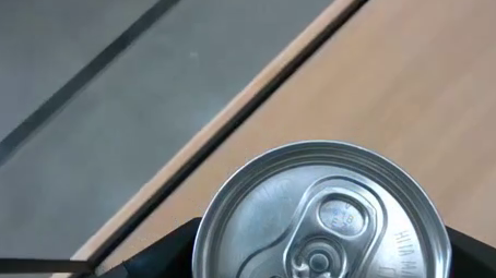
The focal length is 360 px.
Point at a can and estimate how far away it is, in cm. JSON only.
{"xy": [321, 255], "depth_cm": 7.7}
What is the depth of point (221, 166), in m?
0.251
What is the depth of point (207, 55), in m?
1.334
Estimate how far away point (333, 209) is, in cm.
8.0
